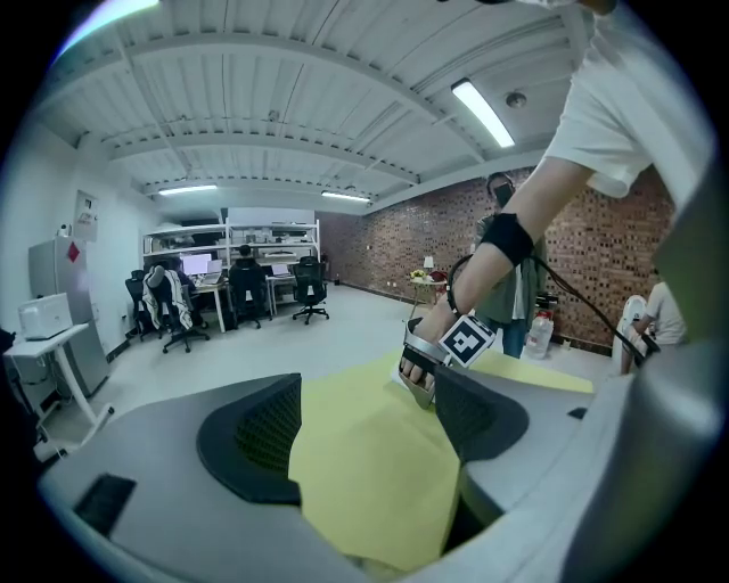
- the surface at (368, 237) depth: 468 centimetres
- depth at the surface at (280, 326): 254 centimetres
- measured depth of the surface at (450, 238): 279 centimetres
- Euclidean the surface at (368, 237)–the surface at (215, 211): 414 centimetres
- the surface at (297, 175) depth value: 294 centimetres
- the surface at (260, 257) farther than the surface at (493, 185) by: 230 centimetres
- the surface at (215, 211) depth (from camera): 333 centimetres
